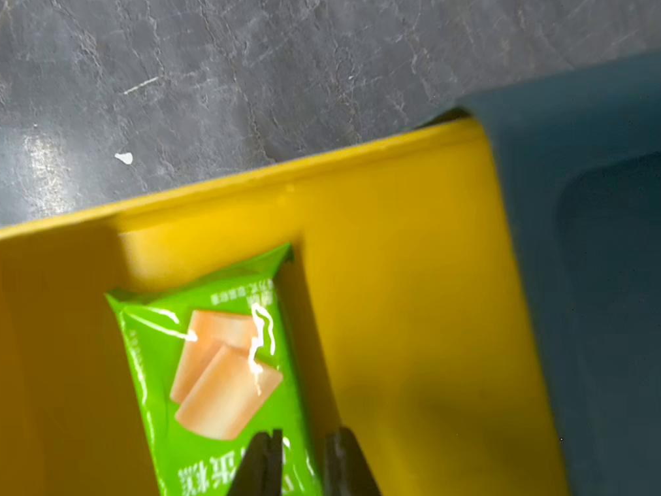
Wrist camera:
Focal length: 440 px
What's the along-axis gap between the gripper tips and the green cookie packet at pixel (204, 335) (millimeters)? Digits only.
25
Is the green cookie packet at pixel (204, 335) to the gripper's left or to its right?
left
